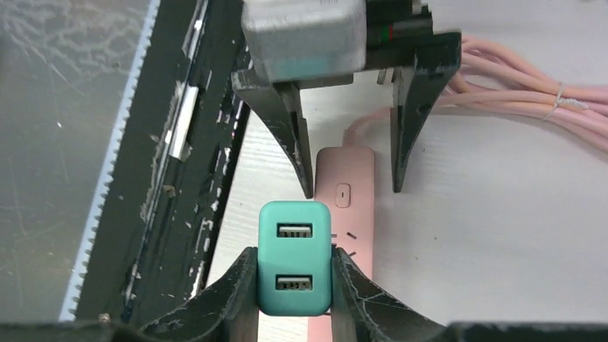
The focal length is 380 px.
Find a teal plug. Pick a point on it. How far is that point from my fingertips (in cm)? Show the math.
Where the fingertips would meet: at (294, 253), depth ≈ 15.0 cm
Teal plug: at (294, 247), depth ≈ 12.8 cm
Forward = object depth - fingertip depth = 12.8 - 15.0 = -2.2 cm
Right of the fingertips ≈ 0.0 cm
Down from the fingertips ≈ -0.5 cm
Total distance = √(forward² + right² + down²) = √((-2.2)² + 0.0² + (-0.5)²) = 2.3 cm
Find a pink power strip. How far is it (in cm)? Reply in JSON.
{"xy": [345, 164], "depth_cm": 27.9}
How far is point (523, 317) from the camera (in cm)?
26.1
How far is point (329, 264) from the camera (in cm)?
12.8
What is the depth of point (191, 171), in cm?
34.0
